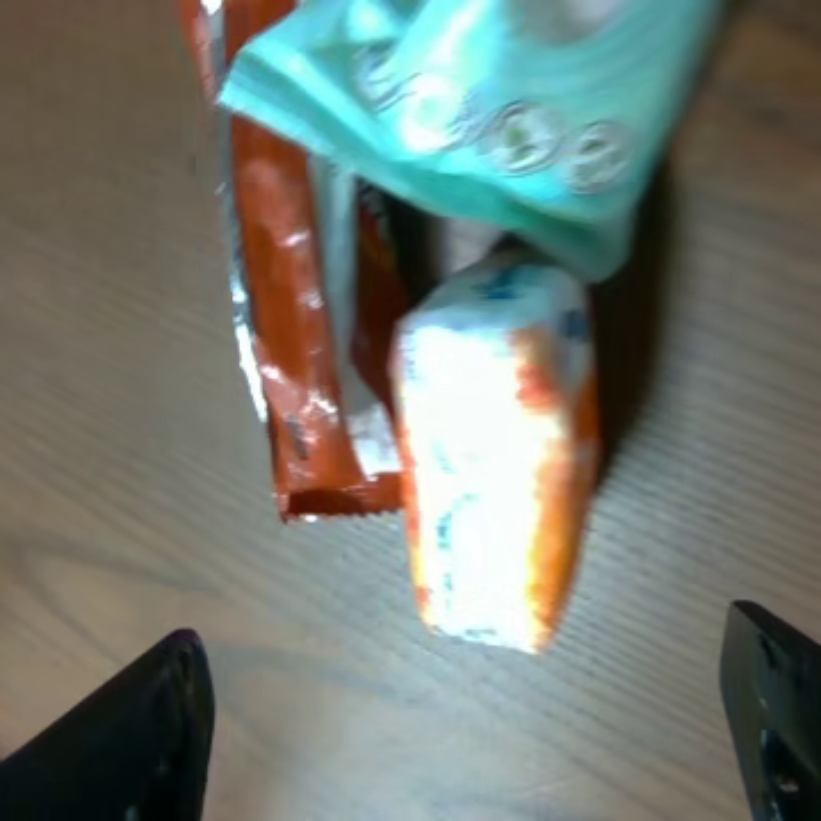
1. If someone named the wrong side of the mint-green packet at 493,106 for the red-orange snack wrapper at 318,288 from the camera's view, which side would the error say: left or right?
right
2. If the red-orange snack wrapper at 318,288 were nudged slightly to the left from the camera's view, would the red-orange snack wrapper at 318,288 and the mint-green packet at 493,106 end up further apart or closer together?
further apart
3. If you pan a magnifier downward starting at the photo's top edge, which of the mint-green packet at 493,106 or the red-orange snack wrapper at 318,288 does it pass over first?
the mint-green packet
